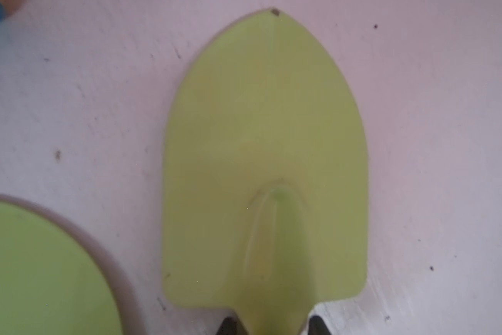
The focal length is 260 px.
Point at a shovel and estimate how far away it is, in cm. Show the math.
Pixel: (266, 162)
Endpoints: (162, 212), (367, 212)
Span in the image = 367 − 162 = 205 px
Real span ≈ 7.5 cm
Depth = focal length × real span ÷ span in the image = 260 × 7.5 ÷ 205 = 9.5 cm
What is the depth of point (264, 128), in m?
0.090
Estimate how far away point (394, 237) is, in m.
0.106
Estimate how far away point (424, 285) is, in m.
0.109
